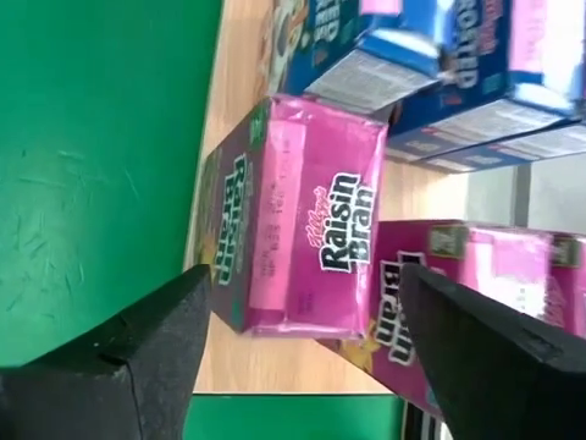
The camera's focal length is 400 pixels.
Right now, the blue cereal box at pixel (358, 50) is 8 centimeters from the gripper tips.
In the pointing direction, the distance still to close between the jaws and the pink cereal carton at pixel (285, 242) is 1 centimeter.
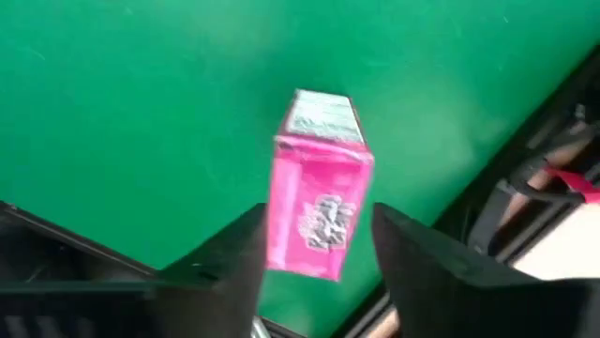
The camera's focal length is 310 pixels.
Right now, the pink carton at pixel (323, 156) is 3 centimeters from the gripper tips.
